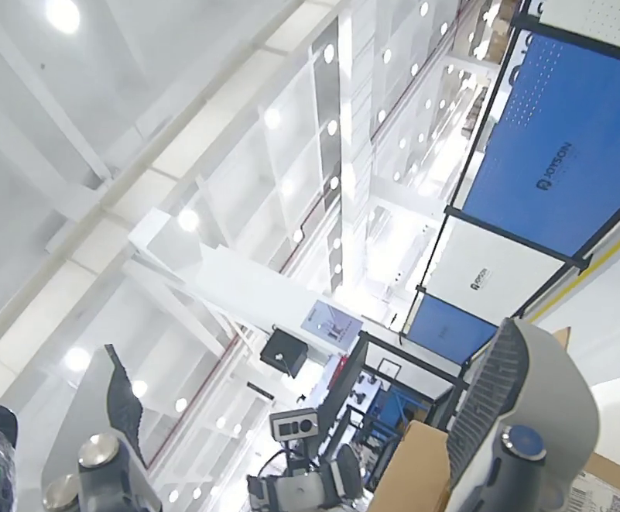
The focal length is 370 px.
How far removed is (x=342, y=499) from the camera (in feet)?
1.261

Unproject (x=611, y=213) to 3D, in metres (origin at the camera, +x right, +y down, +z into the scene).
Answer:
(2.075, -0.293, 2.504)

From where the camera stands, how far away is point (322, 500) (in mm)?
403

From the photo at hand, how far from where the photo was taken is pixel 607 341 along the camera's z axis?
1.943 meters

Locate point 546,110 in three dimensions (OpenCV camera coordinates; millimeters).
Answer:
(1397, -858, 2247)

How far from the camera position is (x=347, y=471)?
0.396 meters

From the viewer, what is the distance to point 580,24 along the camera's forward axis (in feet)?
6.027

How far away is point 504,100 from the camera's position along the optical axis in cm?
234.9

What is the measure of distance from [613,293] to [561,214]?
788 mm

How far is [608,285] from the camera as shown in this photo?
229.3 cm

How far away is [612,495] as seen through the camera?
11.77 inches

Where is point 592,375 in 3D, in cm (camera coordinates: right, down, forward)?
(154.1, 65.2, 190.1)

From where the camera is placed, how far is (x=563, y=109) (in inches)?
85.97
